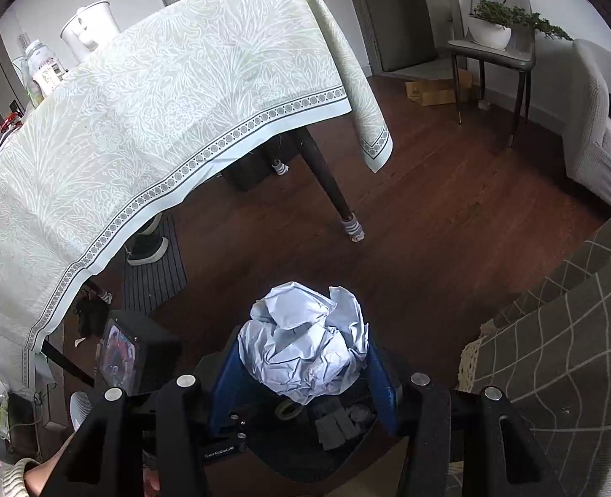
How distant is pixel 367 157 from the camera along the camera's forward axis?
1.592ft

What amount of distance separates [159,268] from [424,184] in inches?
44.22

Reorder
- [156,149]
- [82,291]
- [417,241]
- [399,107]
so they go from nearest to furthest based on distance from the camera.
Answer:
[156,149], [417,241], [82,291], [399,107]

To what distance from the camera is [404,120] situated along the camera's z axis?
1166 millimetres

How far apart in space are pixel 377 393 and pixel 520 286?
28.11 inches

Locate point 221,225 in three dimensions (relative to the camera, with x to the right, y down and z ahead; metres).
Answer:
(-0.350, -0.096, 1.037)

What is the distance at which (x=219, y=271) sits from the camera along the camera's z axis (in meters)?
0.879

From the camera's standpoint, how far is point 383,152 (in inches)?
18.57

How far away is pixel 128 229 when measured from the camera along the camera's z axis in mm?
356

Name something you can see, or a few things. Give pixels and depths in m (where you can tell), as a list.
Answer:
- bin (286, 459)
- large crumpled white paper ball (303, 341): 0.092 m

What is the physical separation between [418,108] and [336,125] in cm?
49.9

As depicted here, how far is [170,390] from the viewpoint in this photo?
6.3 centimetres

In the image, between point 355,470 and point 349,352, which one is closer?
point 349,352

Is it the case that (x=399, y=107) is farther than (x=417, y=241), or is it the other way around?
(x=399, y=107)

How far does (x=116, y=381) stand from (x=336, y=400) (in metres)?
0.491

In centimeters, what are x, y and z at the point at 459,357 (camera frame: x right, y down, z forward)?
(36.4, 25.1, 49.1)

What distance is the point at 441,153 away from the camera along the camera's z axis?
0.929m

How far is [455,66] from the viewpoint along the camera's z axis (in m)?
0.840
